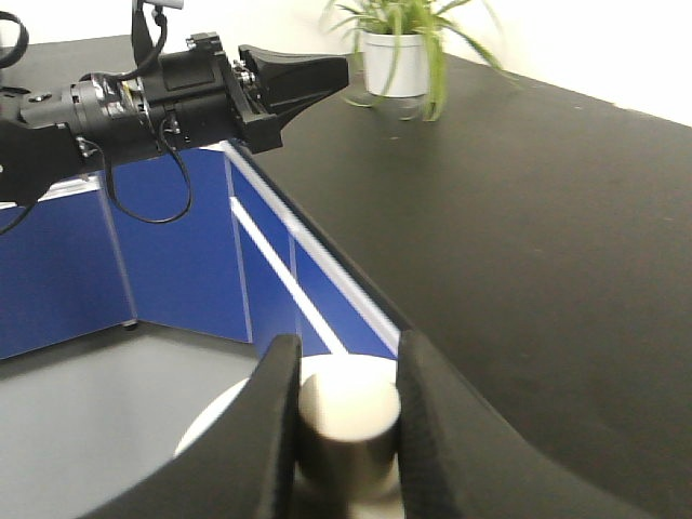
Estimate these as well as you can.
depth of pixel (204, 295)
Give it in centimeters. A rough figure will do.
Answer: About 153 cm.
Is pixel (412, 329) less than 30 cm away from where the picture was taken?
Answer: No.
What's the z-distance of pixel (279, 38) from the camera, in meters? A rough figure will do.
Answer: About 1.56 m.
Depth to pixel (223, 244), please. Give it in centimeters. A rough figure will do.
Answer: About 140 cm.
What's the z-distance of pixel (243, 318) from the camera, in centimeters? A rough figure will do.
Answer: About 152 cm.
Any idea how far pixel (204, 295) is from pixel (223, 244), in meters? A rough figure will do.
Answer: About 0.21 m.
